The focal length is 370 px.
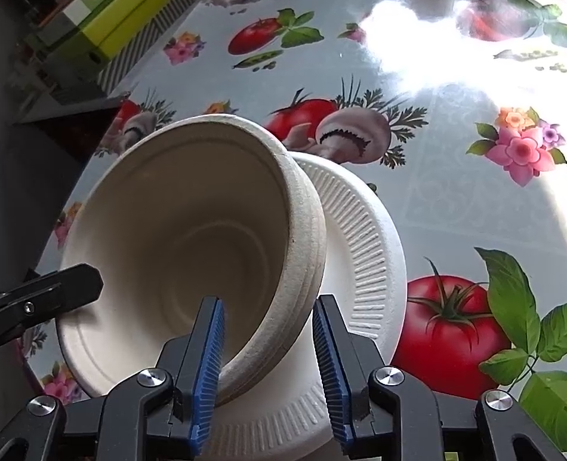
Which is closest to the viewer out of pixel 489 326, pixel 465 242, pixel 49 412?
pixel 49 412

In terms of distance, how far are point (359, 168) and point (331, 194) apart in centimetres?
3.7

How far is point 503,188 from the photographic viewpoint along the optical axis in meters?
0.17

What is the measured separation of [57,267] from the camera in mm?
319

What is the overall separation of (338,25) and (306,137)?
14.4 centimetres

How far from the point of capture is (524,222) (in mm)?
154

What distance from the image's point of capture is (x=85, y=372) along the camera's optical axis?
13.0cm

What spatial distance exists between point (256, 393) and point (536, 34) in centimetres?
30.4

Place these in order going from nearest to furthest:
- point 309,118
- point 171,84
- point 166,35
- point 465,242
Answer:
point 465,242
point 309,118
point 171,84
point 166,35

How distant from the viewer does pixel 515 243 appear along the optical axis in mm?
152

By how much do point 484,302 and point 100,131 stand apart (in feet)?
3.48

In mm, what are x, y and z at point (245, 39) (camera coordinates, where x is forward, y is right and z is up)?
(369, -41, 212)

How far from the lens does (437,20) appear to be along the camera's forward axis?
0.25 metres

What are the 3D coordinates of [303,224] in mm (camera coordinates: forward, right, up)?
(118, 6, 2)

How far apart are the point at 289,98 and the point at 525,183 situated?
0.19 meters

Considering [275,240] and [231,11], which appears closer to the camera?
[275,240]

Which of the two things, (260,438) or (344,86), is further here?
(344,86)

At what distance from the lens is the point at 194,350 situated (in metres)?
0.09

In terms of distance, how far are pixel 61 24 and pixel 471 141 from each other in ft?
1.98

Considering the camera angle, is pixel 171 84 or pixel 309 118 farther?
pixel 171 84

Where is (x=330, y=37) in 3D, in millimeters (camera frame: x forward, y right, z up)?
(299, 45, 174)

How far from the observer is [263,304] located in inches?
6.42

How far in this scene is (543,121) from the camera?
0.17 metres
